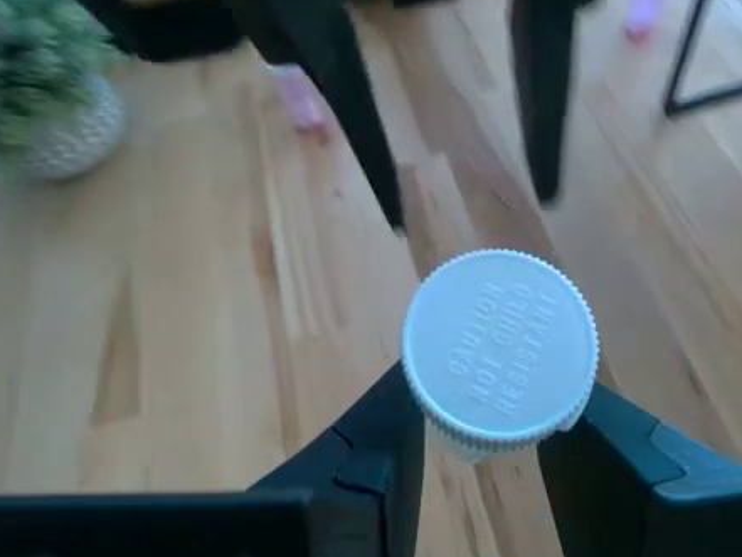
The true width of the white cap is 0.025 m.
